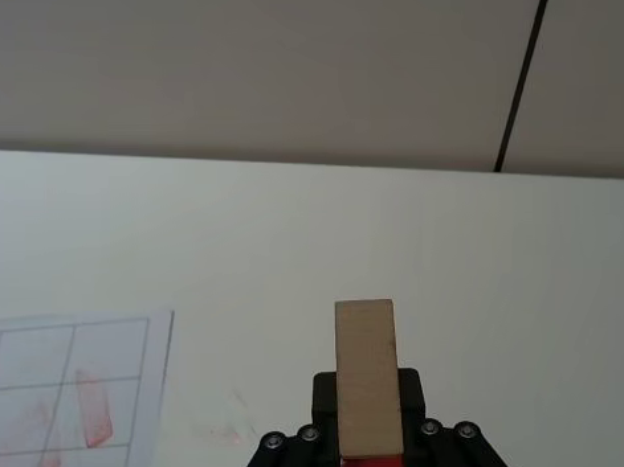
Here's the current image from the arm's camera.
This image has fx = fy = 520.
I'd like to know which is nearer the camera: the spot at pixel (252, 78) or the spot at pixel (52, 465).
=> The spot at pixel (52, 465).
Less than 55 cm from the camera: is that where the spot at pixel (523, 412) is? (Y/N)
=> Y.
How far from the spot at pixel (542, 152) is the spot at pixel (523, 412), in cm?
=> 16.2 cm.
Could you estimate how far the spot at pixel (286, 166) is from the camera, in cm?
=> 34.6 cm.
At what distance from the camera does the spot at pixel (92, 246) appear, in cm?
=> 31.7 cm.
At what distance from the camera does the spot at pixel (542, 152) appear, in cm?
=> 31.7 cm.
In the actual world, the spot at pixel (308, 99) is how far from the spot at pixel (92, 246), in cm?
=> 15.5 cm.
